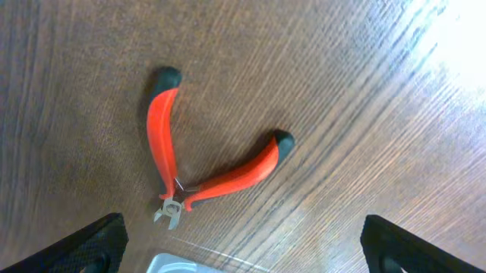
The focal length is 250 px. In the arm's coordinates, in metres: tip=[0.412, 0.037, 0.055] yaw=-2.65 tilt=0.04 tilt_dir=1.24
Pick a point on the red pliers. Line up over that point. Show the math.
Red pliers: at (179, 198)
Spot straight below the gripper: (244, 147)
Offset right in the picture ≈ -0.043 m
Offset up in the picture ≈ -0.036 m
Picture right, in the arm's axes = (cos(yaw), sin(yaw)) = (cos(-2.65), sin(-2.65)) = (-0.882, -0.472)
Picture up, in the arm's axes = (-sin(yaw), cos(yaw)) = (0.472, -0.882)
Move = offset right · picture right + offset up · picture up = -0.043 · (-0.882, -0.472) + (-0.036) · (0.472, -0.882) = (0.021, 0.052) m
Goal = tip + move = (0.412, 0.037) + (0.021, 0.052) = (0.433, 0.089) m
Length of the move = √(0.021² + 0.052²) = 0.056 m
Lined up before the move (within 0.02 m)? 0.056 ≥ 0.02, so no
